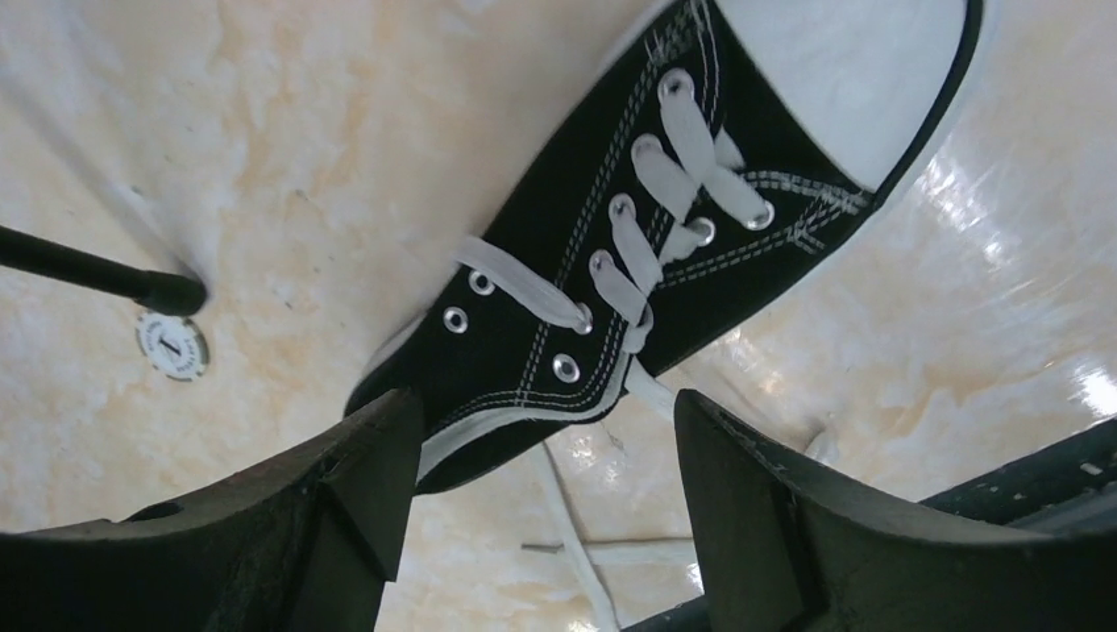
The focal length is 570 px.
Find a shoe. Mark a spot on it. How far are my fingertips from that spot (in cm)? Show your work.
Where the fingertips would meet: at (543, 398), depth ≈ 14.9 cm
Shoe: at (746, 137), depth ≈ 14.6 cm
Ahead = object depth − fingertip depth = 14.6 − 14.9 = -0.3 cm
Right of the fingertips ≈ 5.2 cm
Down from the fingertips ≈ -6.8 cm
Straight-line distance = √(ahead² + right² + down²) = √((-0.3)² + 5.2² + (-6.8)²) = 8.6 cm
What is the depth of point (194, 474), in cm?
31.4
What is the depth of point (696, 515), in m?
0.126
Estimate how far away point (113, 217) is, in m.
0.258
